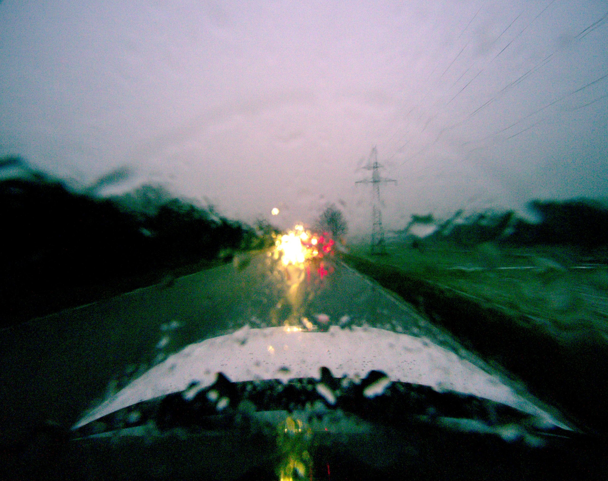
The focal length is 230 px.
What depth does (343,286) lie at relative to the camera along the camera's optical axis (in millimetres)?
7298

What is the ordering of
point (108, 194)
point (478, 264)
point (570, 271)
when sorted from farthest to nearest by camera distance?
point (478, 264)
point (570, 271)
point (108, 194)

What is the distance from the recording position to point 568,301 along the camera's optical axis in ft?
53.3

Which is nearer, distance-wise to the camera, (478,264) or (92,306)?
(92,306)

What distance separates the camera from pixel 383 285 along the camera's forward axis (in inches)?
298

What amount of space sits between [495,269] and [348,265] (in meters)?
30.0

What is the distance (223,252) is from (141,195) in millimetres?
9909

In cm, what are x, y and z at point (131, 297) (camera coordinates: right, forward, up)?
(-496, 637, -162)

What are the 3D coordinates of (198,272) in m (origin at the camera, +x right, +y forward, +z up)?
(-5.53, 11.42, -1.63)

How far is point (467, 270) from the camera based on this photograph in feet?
107

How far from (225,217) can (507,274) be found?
35.4m

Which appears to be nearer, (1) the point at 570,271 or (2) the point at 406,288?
(2) the point at 406,288

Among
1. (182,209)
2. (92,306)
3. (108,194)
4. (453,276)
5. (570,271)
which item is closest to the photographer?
(92,306)

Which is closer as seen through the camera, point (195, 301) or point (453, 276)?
point (195, 301)

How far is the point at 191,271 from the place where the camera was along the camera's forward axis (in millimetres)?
11942

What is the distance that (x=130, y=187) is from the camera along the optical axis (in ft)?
49.5

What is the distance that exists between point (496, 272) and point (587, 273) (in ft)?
31.3

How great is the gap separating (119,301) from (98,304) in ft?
1.73

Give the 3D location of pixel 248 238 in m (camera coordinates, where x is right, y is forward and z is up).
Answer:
(-9.28, 35.59, 0.15)

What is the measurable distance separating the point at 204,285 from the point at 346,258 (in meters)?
11.8

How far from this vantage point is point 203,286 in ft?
25.9

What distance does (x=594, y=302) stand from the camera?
15.9m

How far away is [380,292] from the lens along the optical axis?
6.91 metres
